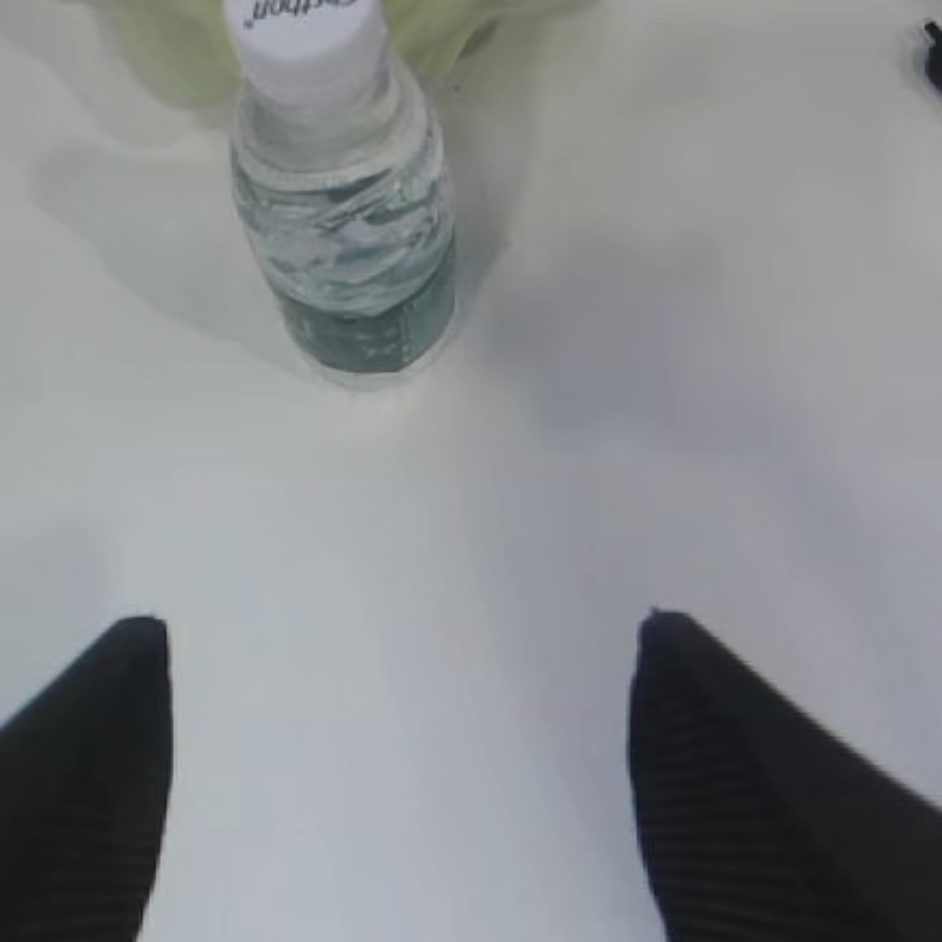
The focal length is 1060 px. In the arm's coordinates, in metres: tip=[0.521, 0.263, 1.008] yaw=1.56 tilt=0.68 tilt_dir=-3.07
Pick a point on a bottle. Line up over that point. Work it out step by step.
Bottle: pixel (341, 211)
Spot straight below the gripper: (435, 727)
Gap right in the picture ≈ -0.020 m
Gap up in the picture ≈ 0.116 m
Picture right, in the arm's axes = (cos(yaw), sin(yaw)) = (cos(1.56), sin(1.56)) = (0.011, 1.000)
Picture up, in the arm's axes = (-sin(yaw), cos(yaw)) = (-1.000, 0.011)
Move = gap right · picture right + gap up · picture up = -0.020 · (0.011, 1.000) + 0.116 · (-1.000, 0.011) = (-0.116, -0.019) m
Goal = tip + move = (0.521, 0.263) + (-0.116, -0.019) = (0.405, 0.244) m
Distance to move = √((-0.116)² + (-0.019)²) = 0.118 m
Already lined up (within 0.02 m)? 0.118 ≥ 0.02, so no
